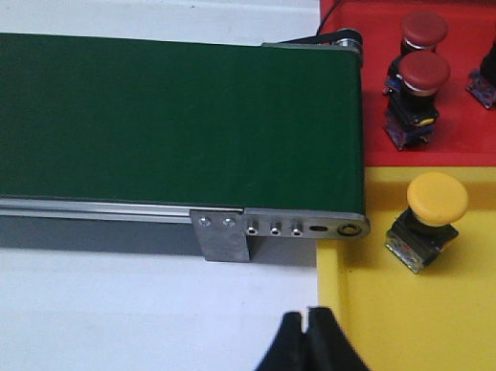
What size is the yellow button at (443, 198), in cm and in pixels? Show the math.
Actual span ≈ 3.6 cm
Endpoints: (408, 198), (467, 198)
Span in pixels = 467 − 408 = 59 px
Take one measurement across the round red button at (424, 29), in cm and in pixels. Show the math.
Actual span ≈ 3.6 cm
Endpoints: (401, 29), (447, 29)
Span in pixels = 447 − 401 = 46 px
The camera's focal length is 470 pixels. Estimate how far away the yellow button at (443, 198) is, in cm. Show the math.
Distance = focal length × actual span ÷ span in pixels = 470 × 3.6 ÷ 59 = 28.7 cm
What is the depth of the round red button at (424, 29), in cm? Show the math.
Distance = focal length × actual span ÷ span in pixels = 470 × 3.6 ÷ 46 = 36.8 cm
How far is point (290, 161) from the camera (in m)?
0.314
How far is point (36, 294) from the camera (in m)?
0.336
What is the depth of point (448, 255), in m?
0.358
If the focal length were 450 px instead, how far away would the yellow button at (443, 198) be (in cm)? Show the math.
Distance = focal length × actual span ÷ span in pixels = 450 × 3.6 ÷ 59 = 27.5 cm
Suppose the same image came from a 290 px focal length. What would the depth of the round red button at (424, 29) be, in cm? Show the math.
Distance = focal length × actual span ÷ span in pixels = 290 × 3.6 ÷ 46 = 22.7 cm
